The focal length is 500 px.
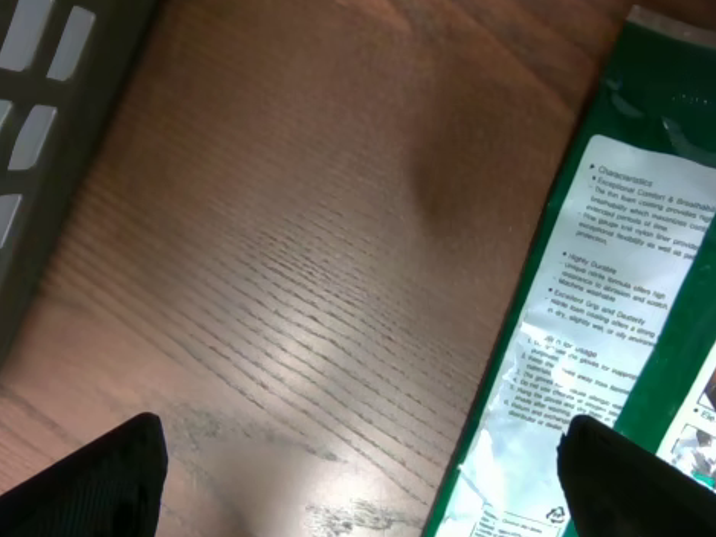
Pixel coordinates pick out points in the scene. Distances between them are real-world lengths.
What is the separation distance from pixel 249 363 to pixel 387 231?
9.0 centimetres

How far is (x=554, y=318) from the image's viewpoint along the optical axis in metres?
0.20

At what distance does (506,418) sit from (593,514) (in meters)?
0.12

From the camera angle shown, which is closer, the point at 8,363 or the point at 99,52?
the point at 99,52

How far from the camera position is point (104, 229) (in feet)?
0.77

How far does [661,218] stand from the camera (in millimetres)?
184

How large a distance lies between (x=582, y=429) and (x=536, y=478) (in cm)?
13.6

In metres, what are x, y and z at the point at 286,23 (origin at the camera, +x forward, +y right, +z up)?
(0.205, -0.030, 0.102)

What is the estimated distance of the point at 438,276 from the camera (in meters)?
0.21

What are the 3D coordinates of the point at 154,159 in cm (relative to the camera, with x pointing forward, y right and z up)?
(22.4, -9.2, 4.9)

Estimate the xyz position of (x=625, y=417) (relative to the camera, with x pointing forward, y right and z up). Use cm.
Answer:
(19.6, 10.6, -5.9)

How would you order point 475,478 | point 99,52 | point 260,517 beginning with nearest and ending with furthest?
1. point 99,52
2. point 475,478
3. point 260,517

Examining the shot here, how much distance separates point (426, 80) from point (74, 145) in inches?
5.74

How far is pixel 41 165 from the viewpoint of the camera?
18.3 cm

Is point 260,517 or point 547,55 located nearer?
point 547,55

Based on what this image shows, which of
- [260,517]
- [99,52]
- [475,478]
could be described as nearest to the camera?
[99,52]

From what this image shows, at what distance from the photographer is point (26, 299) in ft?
0.79

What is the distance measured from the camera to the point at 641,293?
187 millimetres

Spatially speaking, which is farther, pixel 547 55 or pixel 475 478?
pixel 475 478

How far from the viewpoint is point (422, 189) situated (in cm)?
20.7

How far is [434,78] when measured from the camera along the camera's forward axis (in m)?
0.20

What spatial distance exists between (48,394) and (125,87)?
0.16m
